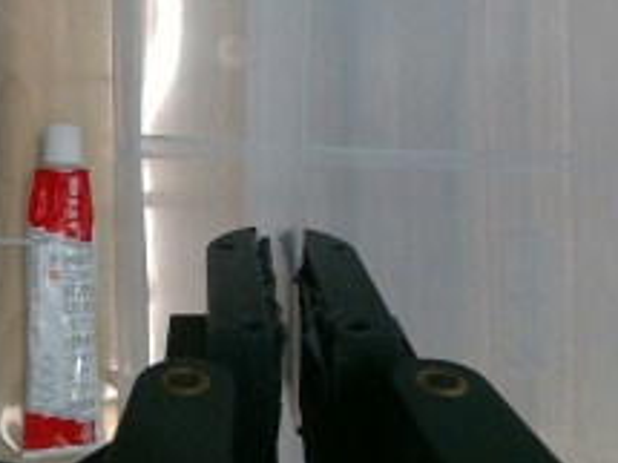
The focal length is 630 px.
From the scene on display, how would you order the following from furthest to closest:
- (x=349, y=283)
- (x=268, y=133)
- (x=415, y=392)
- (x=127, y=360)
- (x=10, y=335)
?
1. (x=127, y=360)
2. (x=10, y=335)
3. (x=268, y=133)
4. (x=349, y=283)
5. (x=415, y=392)

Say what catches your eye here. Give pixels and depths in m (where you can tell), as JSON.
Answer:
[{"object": "red-and-white tube", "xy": [61, 314], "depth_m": 0.221}, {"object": "thin clear divider", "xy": [280, 70]}]

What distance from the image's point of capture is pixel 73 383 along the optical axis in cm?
22.2

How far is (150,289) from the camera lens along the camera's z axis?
265 mm

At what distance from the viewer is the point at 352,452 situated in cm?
7.9

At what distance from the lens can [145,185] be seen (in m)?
0.27

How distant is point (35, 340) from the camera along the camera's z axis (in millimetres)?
219

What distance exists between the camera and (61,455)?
0.733 ft

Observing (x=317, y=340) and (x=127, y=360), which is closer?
(x=317, y=340)

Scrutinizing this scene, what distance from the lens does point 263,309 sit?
8.4 cm

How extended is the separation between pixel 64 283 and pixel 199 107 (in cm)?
10.5

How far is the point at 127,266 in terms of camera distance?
264mm

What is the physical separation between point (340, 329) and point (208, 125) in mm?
220

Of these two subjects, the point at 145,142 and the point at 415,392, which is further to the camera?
the point at 145,142

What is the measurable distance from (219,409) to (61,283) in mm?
177

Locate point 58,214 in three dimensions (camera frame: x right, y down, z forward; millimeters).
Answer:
(-93, -7, 223)

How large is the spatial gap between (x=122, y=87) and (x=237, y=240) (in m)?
0.18

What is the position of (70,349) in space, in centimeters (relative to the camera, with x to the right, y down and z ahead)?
(-8.9, 4.4, 22.2)
